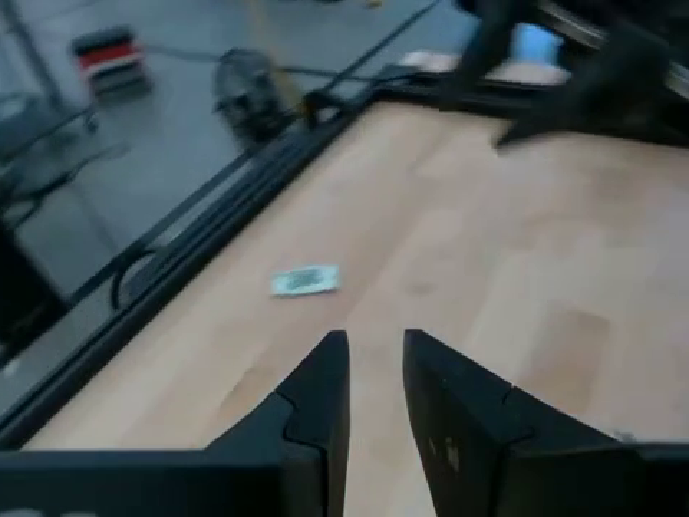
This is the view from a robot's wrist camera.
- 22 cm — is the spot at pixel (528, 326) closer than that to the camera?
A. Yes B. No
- B
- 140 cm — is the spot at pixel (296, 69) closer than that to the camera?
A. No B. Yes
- A
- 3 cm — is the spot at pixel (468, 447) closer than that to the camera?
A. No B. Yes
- A
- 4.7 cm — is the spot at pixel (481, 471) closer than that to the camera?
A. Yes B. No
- B
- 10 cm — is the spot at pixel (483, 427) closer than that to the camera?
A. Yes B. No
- A
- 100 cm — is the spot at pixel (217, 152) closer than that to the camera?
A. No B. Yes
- A
